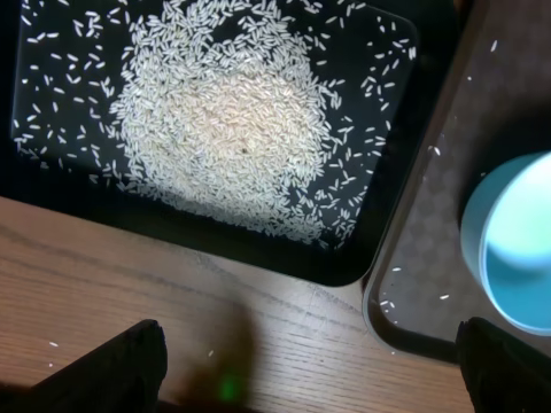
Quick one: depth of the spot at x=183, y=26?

It's about 24.3cm away.

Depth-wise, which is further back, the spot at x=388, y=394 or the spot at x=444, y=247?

Looks like the spot at x=388, y=394.

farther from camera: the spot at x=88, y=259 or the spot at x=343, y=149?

The spot at x=88, y=259 is more distant.

